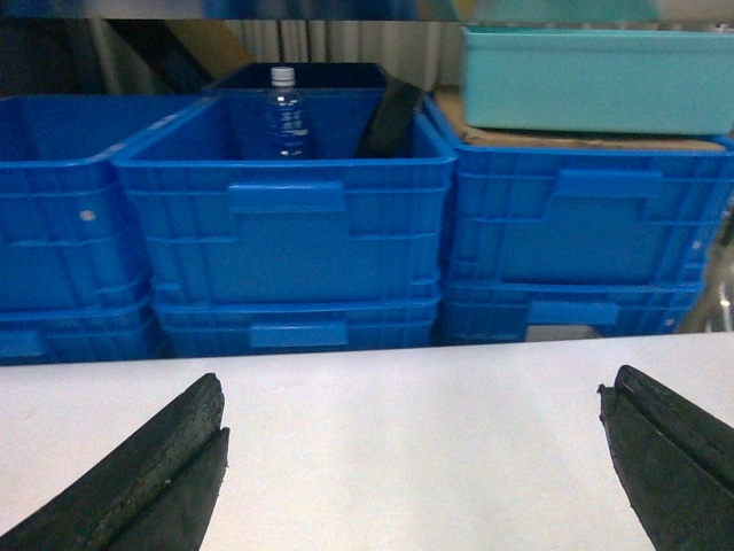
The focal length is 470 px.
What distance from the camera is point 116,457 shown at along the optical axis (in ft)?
0.251

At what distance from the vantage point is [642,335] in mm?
577

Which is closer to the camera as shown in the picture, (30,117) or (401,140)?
(401,140)

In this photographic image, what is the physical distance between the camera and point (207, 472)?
0.290ft

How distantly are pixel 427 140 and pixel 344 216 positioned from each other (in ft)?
0.474

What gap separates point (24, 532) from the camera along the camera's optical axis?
0.063 metres

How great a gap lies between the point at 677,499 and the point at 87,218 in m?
0.484

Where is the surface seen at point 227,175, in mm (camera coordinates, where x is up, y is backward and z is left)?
(98, -416, 133)

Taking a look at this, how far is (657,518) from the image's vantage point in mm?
87

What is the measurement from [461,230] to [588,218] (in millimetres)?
137

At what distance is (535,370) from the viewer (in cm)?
48.6

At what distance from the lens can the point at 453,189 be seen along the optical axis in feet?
1.632

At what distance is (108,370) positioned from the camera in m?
0.480

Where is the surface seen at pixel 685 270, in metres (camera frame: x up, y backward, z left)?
(0.015, -0.536, -0.359)

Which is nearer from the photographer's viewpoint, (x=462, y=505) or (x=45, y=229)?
(x=462, y=505)

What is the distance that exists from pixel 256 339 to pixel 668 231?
467 mm

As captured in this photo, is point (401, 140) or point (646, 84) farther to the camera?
point (401, 140)

